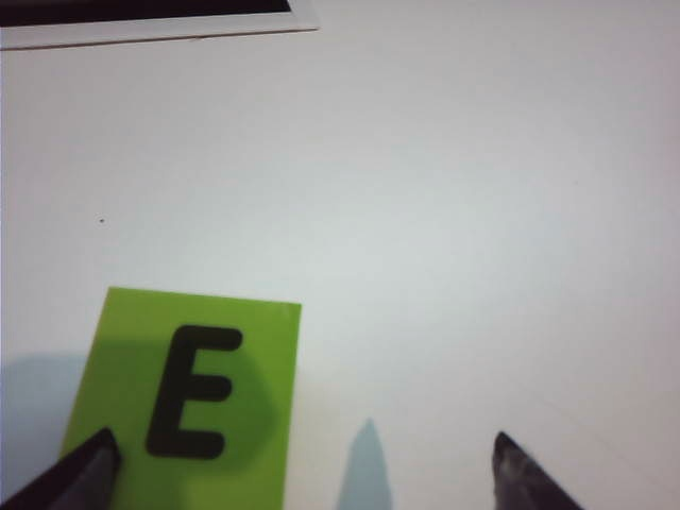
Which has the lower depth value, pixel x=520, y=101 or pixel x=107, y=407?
pixel x=107, y=407

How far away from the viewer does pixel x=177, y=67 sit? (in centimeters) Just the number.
23.0

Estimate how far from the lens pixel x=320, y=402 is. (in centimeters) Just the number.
16.9

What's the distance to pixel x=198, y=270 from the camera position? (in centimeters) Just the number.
18.4

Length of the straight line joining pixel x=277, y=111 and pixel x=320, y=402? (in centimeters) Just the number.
13.7

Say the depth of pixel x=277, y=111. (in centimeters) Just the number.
22.9

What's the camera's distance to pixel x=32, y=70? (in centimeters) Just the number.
21.4

